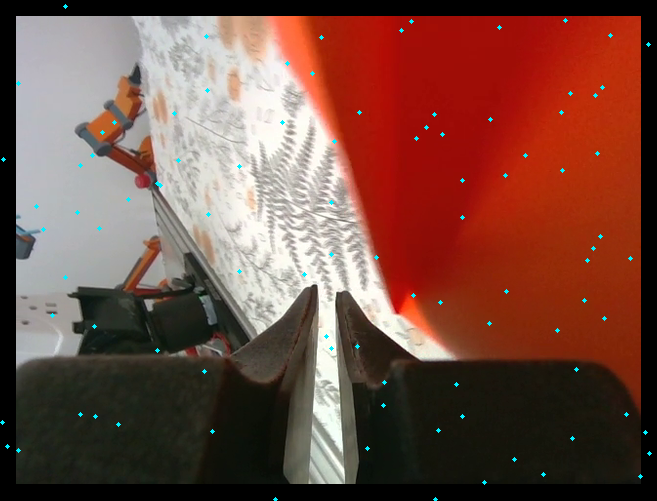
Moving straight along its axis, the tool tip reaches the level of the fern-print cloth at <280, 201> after 10.3 centimetres.
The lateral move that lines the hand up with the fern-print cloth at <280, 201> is 3.2 centimetres to the left.
